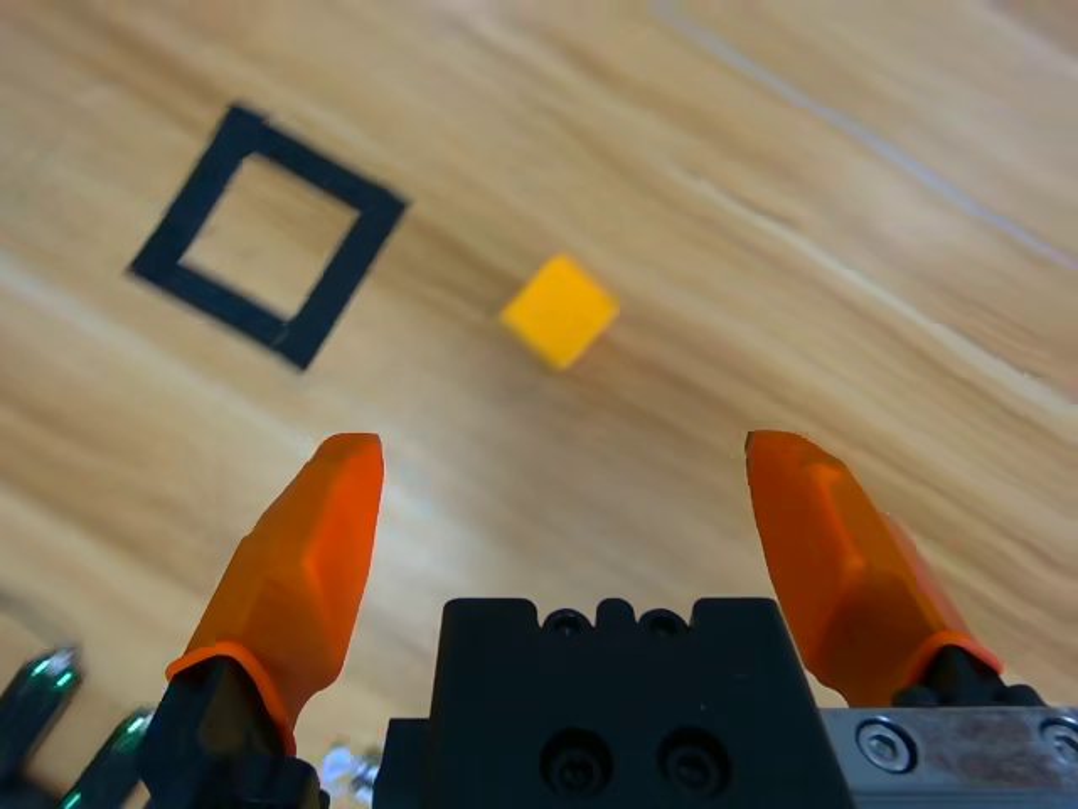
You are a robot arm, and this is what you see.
the black tape square width estimate (millimetres) = 99
the yellow cube width across (millimetres) = 39
the yellow cube distance to camera (millimetres) = 298
